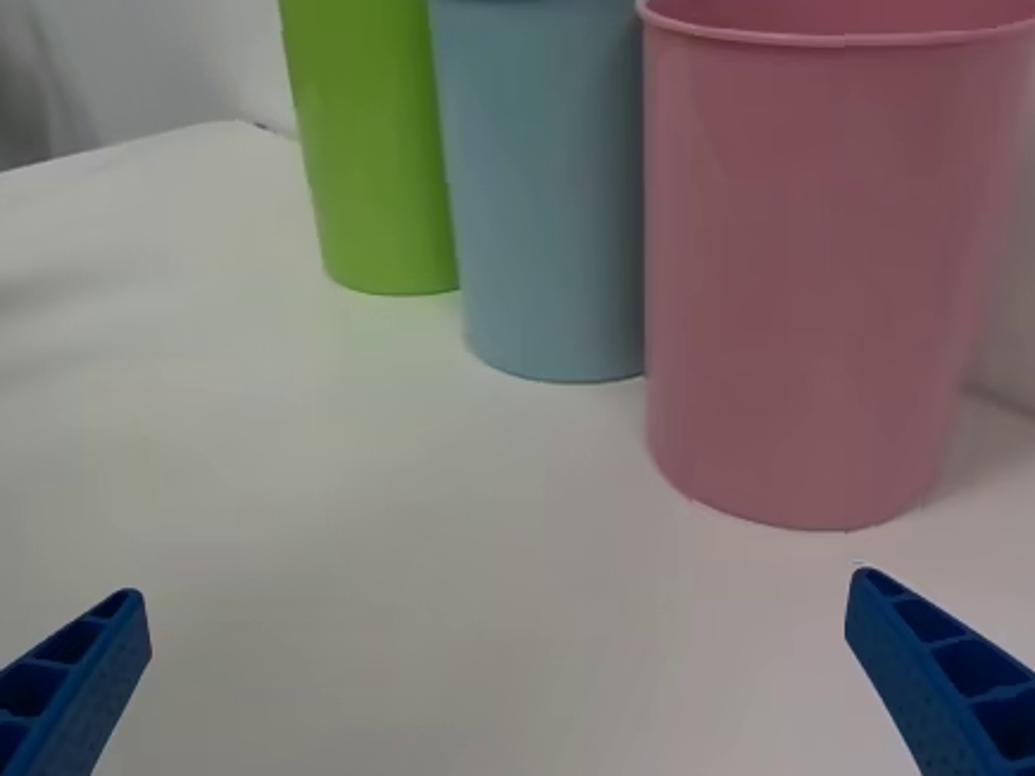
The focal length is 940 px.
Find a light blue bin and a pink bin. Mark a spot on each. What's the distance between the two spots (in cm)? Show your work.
Light blue bin: at (538, 89), depth ≈ 46.5 cm
Pink bin: at (824, 205), depth ≈ 35.5 cm
Offset across the image ≈ 12.7 cm
Depth offset = 46.5 - 35.5 = 11.0 cm
Straight-line distance = √(offset across the image² + depth offset²) = √(12.7² + 11.0²) = 16.8 cm
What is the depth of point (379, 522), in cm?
45.1
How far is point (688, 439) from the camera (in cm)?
44.3
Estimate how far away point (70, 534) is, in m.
0.46
